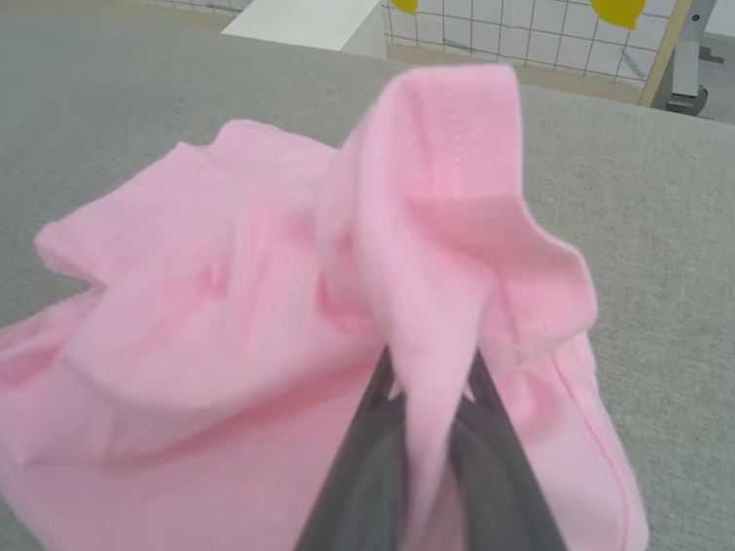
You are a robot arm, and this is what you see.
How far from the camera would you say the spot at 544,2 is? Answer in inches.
27 inches

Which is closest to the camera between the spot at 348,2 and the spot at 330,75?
the spot at 330,75

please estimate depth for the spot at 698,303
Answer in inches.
8 inches

